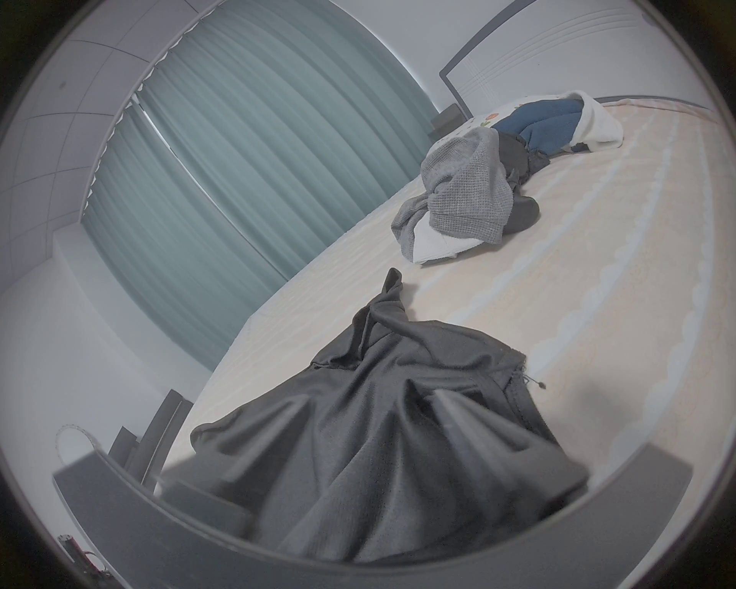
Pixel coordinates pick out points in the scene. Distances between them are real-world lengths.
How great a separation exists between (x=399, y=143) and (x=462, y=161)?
1.34m

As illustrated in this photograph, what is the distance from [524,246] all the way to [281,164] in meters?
1.49

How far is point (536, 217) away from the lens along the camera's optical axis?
0.18 meters

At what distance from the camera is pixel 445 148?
0.24 metres

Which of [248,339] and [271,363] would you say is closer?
[271,363]

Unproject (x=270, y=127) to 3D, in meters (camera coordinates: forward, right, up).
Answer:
(1.013, -0.655, 1.137)

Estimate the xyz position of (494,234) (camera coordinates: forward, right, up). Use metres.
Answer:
(0.179, 0.132, 0.062)

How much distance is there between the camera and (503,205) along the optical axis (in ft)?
0.56

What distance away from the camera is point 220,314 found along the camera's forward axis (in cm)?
159.7

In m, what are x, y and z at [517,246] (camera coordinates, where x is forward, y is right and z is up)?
(0.177, 0.159, 0.051)

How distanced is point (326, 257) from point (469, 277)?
29.65 inches

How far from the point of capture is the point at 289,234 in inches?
54.02

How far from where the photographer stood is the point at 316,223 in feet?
4.46

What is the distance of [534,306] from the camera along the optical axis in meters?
0.12

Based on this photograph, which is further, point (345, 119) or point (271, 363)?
point (345, 119)

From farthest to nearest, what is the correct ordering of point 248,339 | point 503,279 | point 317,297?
point 248,339, point 317,297, point 503,279

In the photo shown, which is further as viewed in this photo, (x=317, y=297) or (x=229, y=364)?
(x=229, y=364)

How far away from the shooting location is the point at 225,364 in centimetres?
72.1

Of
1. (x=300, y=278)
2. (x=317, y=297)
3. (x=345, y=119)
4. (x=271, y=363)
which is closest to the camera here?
(x=271, y=363)

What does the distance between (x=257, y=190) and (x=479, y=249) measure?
1.51 metres

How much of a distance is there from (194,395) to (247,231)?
6.183 ft

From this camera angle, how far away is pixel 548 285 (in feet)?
0.41

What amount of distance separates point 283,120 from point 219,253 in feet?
3.63
